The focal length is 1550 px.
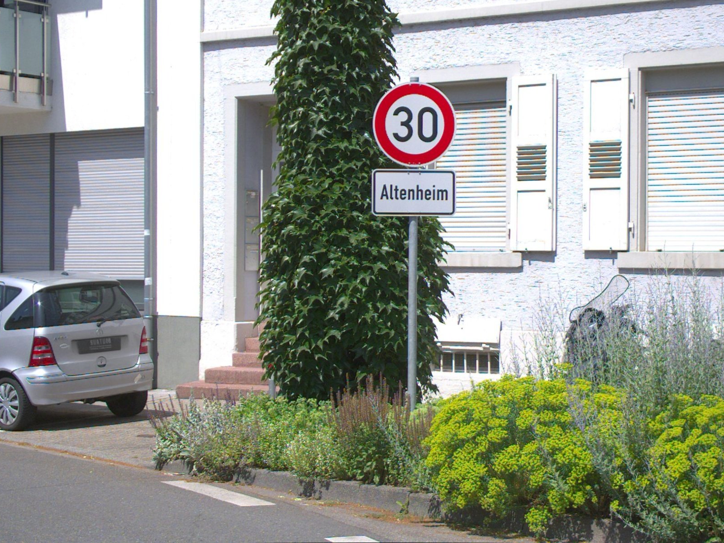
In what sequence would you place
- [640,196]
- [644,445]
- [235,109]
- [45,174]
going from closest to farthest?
[644,445], [640,196], [235,109], [45,174]

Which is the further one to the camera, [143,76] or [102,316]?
[143,76]

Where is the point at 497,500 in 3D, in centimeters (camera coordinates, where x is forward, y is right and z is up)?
(897, 78, -132)

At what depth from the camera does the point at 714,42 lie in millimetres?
15577

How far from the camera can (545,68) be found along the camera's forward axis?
16.6 m

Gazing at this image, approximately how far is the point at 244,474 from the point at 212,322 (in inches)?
303

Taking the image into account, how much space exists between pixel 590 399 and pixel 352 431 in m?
2.16

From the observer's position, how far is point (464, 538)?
9236mm

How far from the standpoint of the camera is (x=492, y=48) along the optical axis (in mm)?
16973

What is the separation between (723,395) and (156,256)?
457 inches

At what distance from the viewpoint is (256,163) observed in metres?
19.0

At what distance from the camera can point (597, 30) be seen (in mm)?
16280

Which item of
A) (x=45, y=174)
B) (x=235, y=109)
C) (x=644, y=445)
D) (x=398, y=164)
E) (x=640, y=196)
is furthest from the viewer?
(x=45, y=174)

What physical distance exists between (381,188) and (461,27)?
6.69 m

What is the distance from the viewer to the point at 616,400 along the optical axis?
9.33 metres

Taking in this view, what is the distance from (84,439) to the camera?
14949mm

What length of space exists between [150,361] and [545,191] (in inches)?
179

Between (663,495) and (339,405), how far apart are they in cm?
353

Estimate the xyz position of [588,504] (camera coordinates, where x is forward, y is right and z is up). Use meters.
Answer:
(8.73, 1.27, -1.30)

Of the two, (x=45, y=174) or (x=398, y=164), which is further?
(x=45, y=174)

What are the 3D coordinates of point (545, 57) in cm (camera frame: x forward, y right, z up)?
(1661, 197, 228)

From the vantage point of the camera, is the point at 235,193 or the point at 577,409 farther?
the point at 235,193

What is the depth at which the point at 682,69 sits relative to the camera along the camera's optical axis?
51.7 ft
